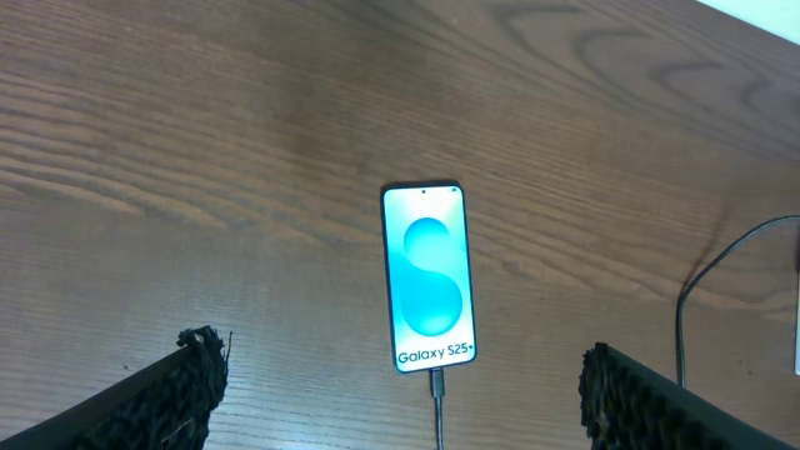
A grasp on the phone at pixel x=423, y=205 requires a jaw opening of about 7.5 centimetres.
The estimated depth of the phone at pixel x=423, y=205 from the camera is 35.5 centimetres.
